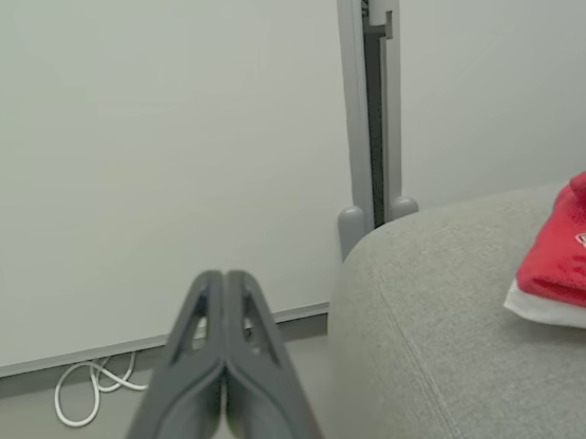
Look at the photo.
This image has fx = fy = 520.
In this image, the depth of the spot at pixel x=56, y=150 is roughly 680 millimetres.
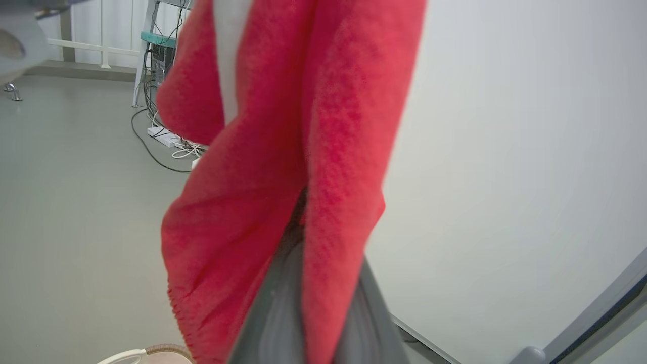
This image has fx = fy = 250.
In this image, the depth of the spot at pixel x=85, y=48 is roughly 1690 millimetres.
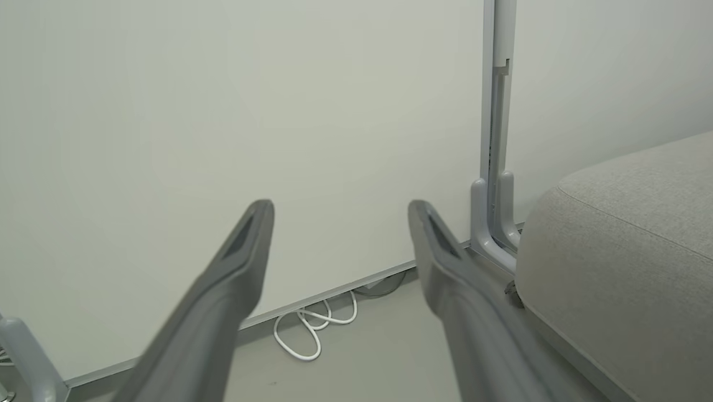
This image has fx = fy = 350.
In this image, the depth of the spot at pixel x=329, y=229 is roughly 738 millimetres.
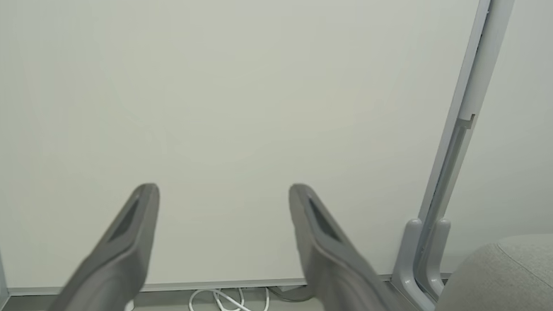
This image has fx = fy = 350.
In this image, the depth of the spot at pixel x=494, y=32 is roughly 770 millimetres.
